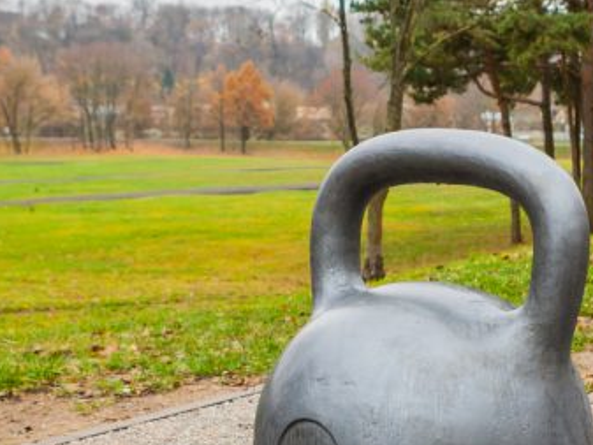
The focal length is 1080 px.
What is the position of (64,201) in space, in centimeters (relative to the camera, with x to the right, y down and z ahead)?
(-1010, -90, 4975)

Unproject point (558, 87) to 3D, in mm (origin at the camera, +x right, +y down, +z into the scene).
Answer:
(7418, -3851, 29946)

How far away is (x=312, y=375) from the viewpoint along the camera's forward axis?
4.22 m

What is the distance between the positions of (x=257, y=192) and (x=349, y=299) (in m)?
49.3

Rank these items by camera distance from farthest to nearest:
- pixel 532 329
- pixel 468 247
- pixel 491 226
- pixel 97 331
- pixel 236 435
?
pixel 491 226 → pixel 468 247 → pixel 97 331 → pixel 236 435 → pixel 532 329

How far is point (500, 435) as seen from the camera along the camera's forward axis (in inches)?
155

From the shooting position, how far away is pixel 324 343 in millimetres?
4290

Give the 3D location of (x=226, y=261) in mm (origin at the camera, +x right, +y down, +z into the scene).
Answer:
(-1721, 991, 27767)

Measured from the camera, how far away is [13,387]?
953 centimetres

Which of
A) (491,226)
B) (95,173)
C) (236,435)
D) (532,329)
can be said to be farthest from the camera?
(95,173)

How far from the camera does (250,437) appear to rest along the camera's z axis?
7.13m

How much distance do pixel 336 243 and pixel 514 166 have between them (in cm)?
90

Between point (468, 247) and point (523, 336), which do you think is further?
point (468, 247)

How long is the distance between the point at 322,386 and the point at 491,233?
3192 centimetres

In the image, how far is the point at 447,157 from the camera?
4423mm

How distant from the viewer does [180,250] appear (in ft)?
100

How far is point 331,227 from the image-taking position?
15.6 ft

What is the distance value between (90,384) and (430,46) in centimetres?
1420

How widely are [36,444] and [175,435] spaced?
2.91 ft

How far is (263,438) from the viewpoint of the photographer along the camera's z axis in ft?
14.5

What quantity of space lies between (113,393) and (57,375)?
97 cm

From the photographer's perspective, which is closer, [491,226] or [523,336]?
[523,336]

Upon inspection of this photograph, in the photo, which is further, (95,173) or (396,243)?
(95,173)
